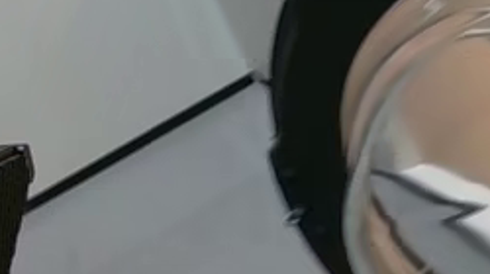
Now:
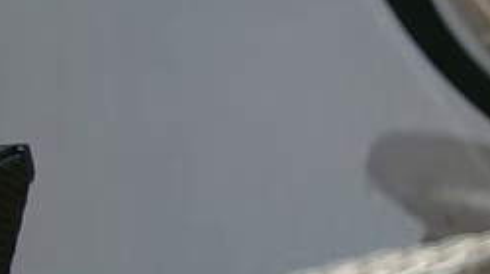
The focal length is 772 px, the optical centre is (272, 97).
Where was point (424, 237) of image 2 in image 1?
out of view
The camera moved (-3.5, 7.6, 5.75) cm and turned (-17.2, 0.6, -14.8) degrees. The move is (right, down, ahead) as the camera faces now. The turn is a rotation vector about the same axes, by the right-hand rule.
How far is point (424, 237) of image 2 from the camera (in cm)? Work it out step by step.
Same point in image 1: out of view, so can't triangulate
Depth by eye ≈ 78.2 cm
